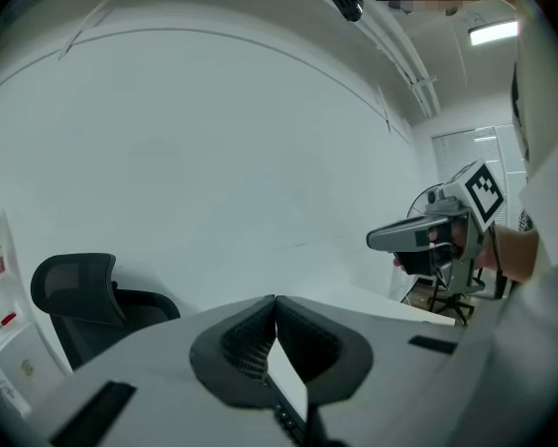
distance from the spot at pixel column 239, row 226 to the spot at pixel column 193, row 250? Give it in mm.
179
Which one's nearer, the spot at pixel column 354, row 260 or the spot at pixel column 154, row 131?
spot at pixel column 154, row 131
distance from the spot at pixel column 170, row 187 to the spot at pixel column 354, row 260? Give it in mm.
1010
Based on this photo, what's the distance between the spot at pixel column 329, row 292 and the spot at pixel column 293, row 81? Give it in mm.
1184
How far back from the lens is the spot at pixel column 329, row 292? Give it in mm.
773
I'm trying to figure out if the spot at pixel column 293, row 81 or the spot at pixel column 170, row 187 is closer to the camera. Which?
spot at pixel column 170, row 187
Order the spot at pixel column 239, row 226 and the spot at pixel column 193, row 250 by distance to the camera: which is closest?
spot at pixel column 193, row 250
